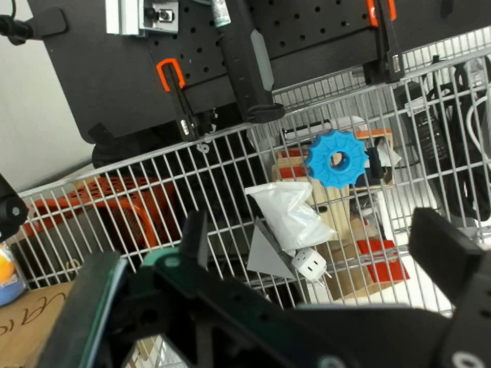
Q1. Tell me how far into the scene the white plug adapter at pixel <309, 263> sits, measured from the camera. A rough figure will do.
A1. 59 cm.

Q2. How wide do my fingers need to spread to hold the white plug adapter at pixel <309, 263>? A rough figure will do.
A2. 5 cm.

